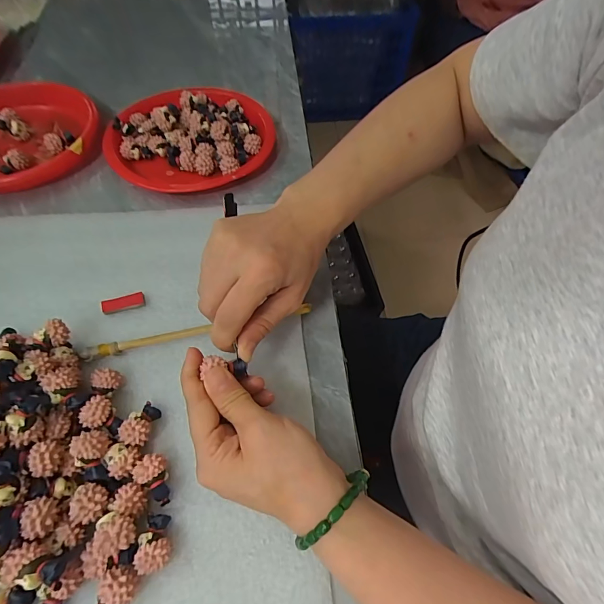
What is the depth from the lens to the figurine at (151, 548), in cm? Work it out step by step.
Edges: (160, 513), (147, 575)
Physical span across the line of sight: about 3.7 cm
Span in the image = sqrt((160 - 147)^2 + (575 - 513)^2) = 63 px
Focal length: about 380 px
Depth = focal length * physical span / span in the image = 380 * 3.7 / 63 = 22.3 cm
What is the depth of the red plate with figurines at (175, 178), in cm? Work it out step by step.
Edges: (101, 151), (275, 128)
Physical span across the line of sight: about 19.2 cm
Span in the image = sqrt((275 - 101)^2 + (151 - 128)^2) = 176 px
Depth = focal length * physical span / span in the image = 380 * 19.2 / 176 = 41.5 cm
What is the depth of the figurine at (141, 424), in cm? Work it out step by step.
Edges: (150, 403), (125, 445)
Physical span across the line of sight: about 3.3 cm
Span in the image = sqrt((150 - 125)^2 + (445 - 403)^2) = 49 px
Depth = focal length * physical span / span in the image = 380 * 3.3 / 49 = 25.6 cm
